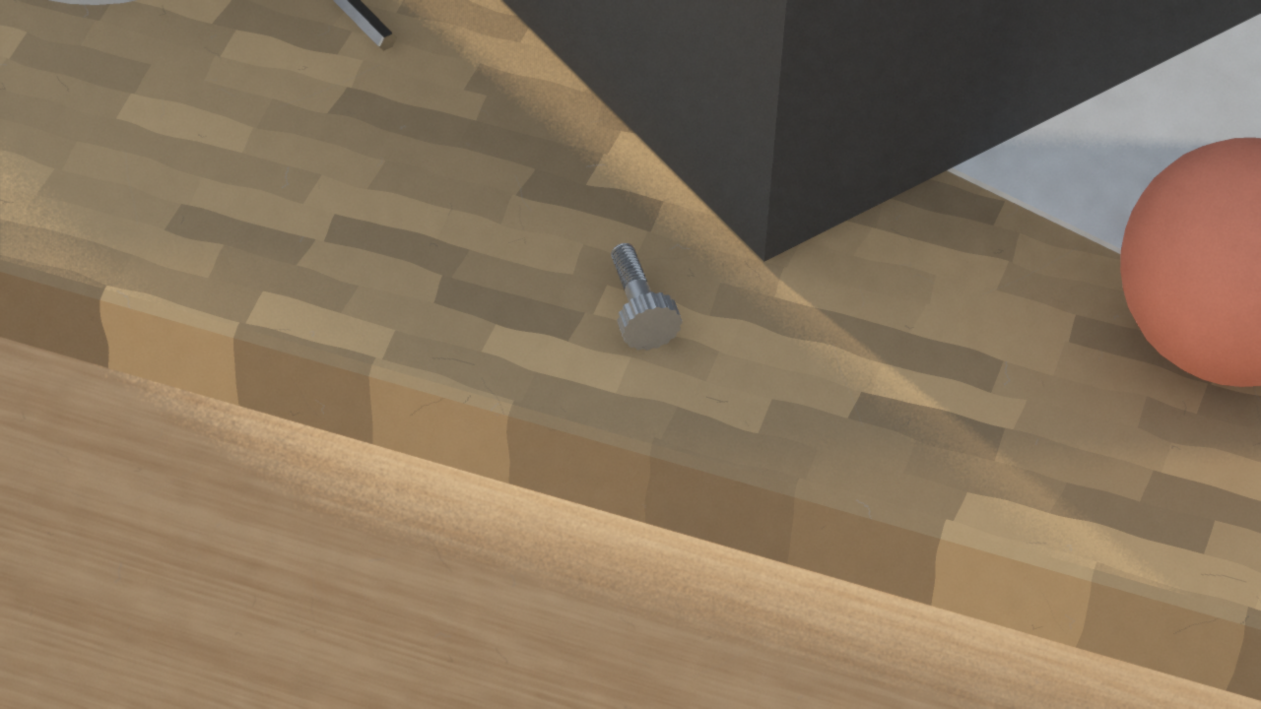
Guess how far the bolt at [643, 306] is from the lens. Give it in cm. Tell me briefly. Approximately 72.0 centimetres.
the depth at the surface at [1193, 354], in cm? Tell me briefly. Maybe 70.0 centimetres.
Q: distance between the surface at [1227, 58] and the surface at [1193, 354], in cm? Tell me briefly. About 12.9 centimetres.
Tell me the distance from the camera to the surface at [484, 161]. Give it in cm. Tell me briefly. Depth: 77.0 centimetres.
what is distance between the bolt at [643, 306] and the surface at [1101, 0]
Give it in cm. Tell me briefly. 14.2 centimetres or so.
